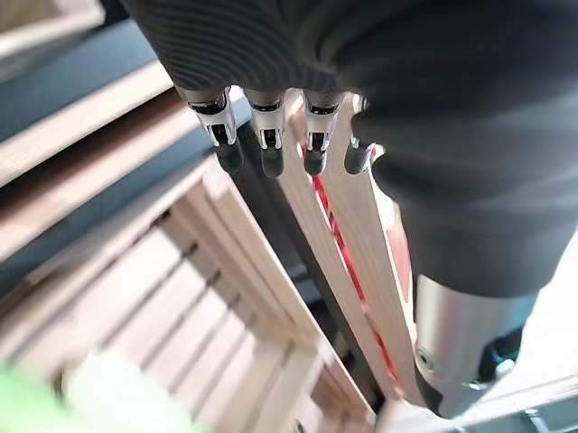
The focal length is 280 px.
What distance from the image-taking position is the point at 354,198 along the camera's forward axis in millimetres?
367

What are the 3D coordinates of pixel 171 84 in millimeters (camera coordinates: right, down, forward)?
(-95, -115, 218)

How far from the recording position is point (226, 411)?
1.740 ft

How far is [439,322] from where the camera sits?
68 mm

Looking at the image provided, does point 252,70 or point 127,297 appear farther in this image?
point 127,297

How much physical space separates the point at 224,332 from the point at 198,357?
62 millimetres

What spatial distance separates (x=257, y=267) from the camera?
0.49 metres

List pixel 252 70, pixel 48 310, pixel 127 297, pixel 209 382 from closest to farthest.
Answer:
pixel 252 70
pixel 48 310
pixel 127 297
pixel 209 382

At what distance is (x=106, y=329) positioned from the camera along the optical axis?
38.9 cm

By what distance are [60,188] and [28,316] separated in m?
0.10

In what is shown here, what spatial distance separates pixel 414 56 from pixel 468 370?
69 mm

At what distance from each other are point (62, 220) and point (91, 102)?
10.4cm

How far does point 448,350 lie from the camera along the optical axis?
2.74 inches

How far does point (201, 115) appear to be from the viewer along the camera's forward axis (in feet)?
0.41

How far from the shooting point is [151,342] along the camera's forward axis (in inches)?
17.41

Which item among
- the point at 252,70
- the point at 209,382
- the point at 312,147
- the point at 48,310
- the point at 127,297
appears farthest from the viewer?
the point at 209,382

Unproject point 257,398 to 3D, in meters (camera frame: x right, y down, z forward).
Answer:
(-0.070, 0.304, 0.529)

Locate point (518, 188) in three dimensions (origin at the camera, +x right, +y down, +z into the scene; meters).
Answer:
(0.036, -0.007, 0.046)

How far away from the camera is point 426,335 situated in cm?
7.4

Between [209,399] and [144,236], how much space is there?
336 millimetres

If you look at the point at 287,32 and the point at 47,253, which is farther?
the point at 47,253

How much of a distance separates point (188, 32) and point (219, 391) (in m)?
0.61
